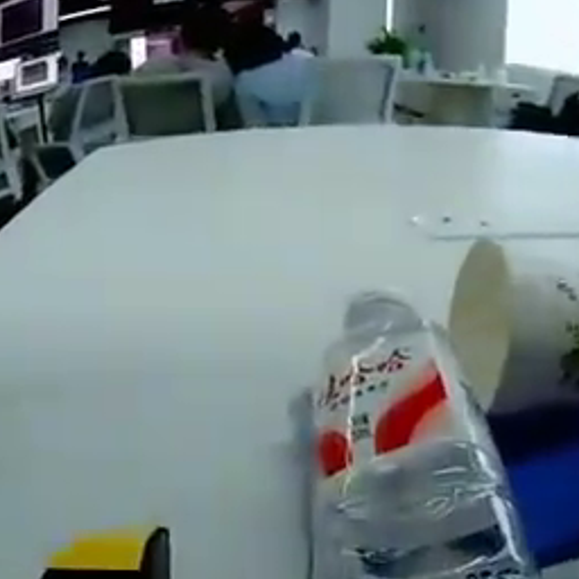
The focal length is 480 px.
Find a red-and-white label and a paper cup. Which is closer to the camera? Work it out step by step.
Red-and-white label: pixel (383, 405), depth ≈ 13.3 cm
Paper cup: pixel (543, 338), depth ≈ 16.2 cm
Depths: 13.3 < 16.2
Closer to the camera: red-and-white label
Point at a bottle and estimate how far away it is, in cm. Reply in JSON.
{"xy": [428, 577], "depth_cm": 10.3}
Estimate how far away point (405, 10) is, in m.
5.511
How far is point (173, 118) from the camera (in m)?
1.734
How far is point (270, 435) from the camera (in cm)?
20.3
